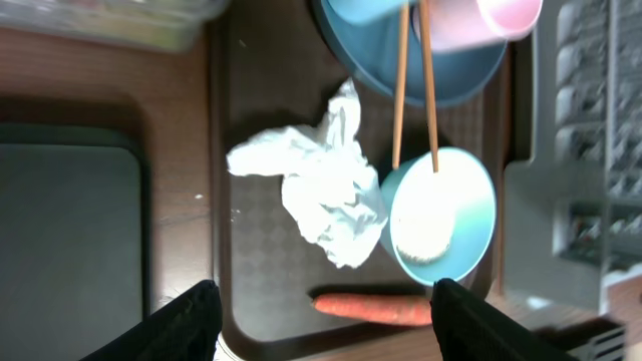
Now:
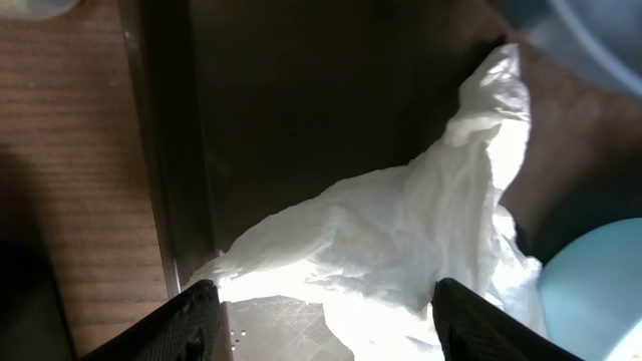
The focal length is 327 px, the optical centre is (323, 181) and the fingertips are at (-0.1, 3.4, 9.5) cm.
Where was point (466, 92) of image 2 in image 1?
[336, 93]
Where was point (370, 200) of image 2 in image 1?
[303, 135]
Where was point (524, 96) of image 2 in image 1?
[356, 94]
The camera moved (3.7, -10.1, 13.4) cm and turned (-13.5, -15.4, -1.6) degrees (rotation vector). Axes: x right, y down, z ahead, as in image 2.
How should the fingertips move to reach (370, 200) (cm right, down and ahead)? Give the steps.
Match in image 1: (303, 135)
Lens distortion: small
With the camera's turn undone = (303, 135) rotated by (13.5, 15.4, 1.6) degrees = (397, 50)
Disparity in y = 50 - 200 = -150 px
Pixels from centre = 50 - 181 = -131 px
Depth = (focal length · move down - pixels from centre · move ahead) / disparity = (327 · (-10.1) - (-131) · 13.4) / (-150) = (-3302.7 - (-1755.4)) / (-150) = -1547.3 / (-150) = 10.3 cm
Right of the camera = (x - centre x) · depth / focal length = (370 - 323) · 10.3 / 327 = 1.5 cm
Down from the camera = (y - centre y) · depth / focal length = (200 - 181) · 10.3 / 327 = 0.6 cm
From the fingertips = (right, down, depth) - fingertips = (1.5, 0.6, 10.3) - (-0.1, 3.4, 9.5) = (1.6, -2.8, 0.8) cm
Between the fingers? no
